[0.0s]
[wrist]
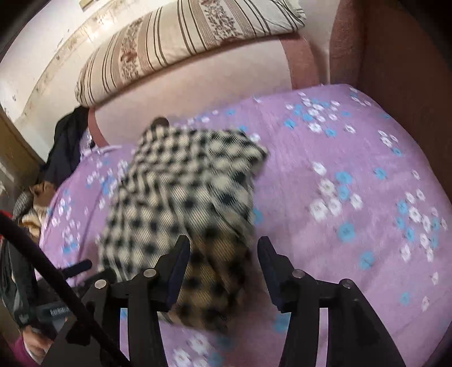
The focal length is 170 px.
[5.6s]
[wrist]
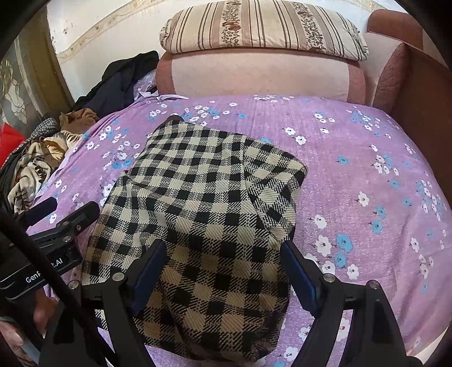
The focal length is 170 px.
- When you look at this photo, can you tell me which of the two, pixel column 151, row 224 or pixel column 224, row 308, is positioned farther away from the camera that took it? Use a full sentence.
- Seen from the camera, of pixel column 151, row 224 and pixel column 224, row 308 the further one is pixel column 151, row 224.
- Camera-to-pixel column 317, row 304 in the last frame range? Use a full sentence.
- The z-distance from the camera to pixel column 317, row 304 in the last frame is 2.3 inches.
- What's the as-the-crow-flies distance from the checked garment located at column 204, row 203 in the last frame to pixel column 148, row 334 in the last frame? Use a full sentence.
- Between the checked garment located at column 204, row 203 in the last frame and pixel column 148, row 334 in the last frame, the distance is 5.3 inches.
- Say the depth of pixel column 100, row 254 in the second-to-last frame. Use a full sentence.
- In camera coordinates, pixel column 100, row 254 in the second-to-last frame has a depth of 8.2 inches.
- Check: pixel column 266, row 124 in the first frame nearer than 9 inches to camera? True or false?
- false
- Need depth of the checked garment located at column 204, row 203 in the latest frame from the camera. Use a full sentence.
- The camera's distance to the checked garment located at column 204, row 203 in the latest frame comes out to 6.7 inches.
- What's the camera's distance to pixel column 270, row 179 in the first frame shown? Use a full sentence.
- Pixel column 270, row 179 in the first frame shown is at a depth of 9.6 inches.
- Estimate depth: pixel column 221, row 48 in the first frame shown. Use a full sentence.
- The estimated depth of pixel column 221, row 48 in the first frame shown from the camera is 12.8 inches.
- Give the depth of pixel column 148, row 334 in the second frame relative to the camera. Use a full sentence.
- Looking through the camera, pixel column 148, row 334 in the second frame is about 3.7 inches away.
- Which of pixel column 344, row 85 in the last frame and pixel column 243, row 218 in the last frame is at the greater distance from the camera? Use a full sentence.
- Seen from the camera, of pixel column 344, row 85 in the last frame and pixel column 243, row 218 in the last frame the further one is pixel column 344, row 85 in the last frame.
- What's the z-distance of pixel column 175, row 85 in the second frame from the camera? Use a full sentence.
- The z-distance from the camera to pixel column 175, row 85 in the second frame is 20.7 inches.
